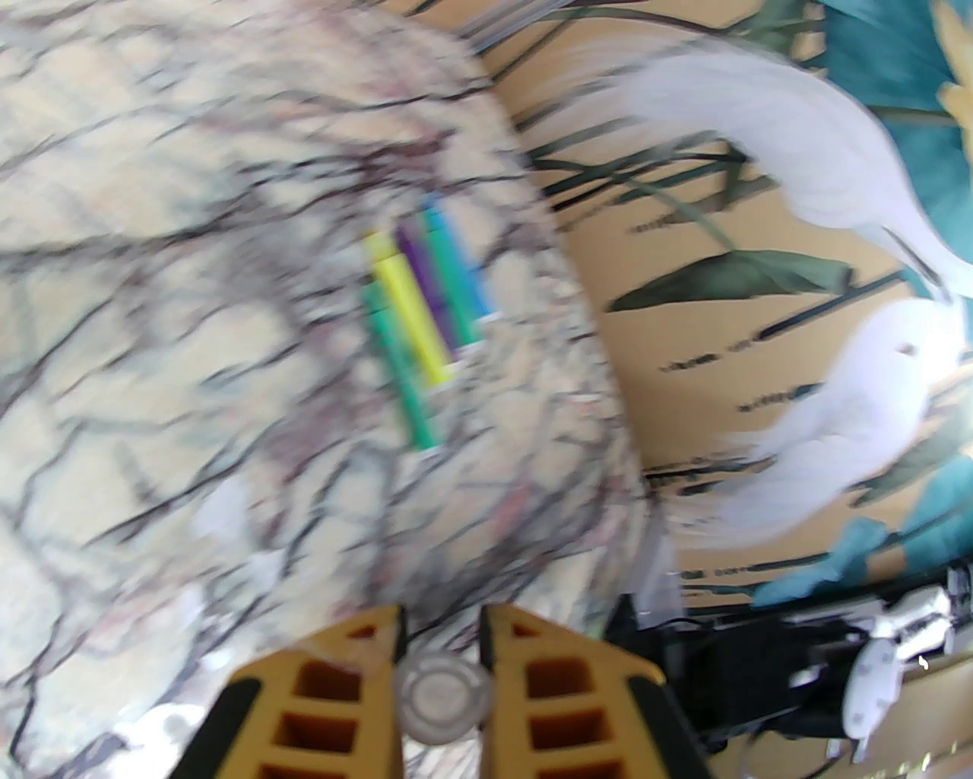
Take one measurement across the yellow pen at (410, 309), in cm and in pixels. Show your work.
Physical span: about 11.5 cm
Opposite edges: (374, 232), (444, 382)
Apparent span = sqrt((444 - 374)^2 + (382 - 232)^2) = 166 px
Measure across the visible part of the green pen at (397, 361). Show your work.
Physical span: about 11.7 cm
Opposite edges: (368, 280), (429, 448)
Apparent span = sqrt((429 - 368)^2 + (448 - 280)^2) = 179 px
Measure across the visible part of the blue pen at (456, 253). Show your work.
Physical span: about 11.3 cm
Opposite edges: (427, 196), (490, 319)
Apparent span = sqrt((490 - 427)^2 + (319 - 196)^2) = 138 px
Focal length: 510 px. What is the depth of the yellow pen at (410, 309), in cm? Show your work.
Distance from the camera = focal length * physical span / apparent span = 510 * 11.5 / 166 = 35.3 cm
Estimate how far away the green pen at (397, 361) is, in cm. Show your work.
Distance from the camera = focal length * physical span / apparent span = 510 * 11.7 / 179 = 33.3 cm
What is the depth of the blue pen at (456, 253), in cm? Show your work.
Distance from the camera = focal length * physical span / apparent span = 510 * 11.3 / 138 = 41.8 cm
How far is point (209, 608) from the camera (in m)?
0.199
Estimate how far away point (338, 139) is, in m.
0.340
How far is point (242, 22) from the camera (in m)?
0.286
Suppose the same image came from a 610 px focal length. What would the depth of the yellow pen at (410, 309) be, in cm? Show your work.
Distance from the camera = focal length * physical span / apparent span = 610 * 11.5 / 166 = 42.3 cm
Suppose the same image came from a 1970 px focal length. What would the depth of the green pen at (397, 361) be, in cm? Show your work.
Distance from the camera = focal length * physical span / apparent span = 1970 * 11.7 / 179 = 128.8 cm
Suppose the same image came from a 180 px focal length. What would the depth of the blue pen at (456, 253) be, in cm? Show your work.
Distance from the camera = focal length * physical span / apparent span = 180 * 11.3 / 138 = 14.7 cm
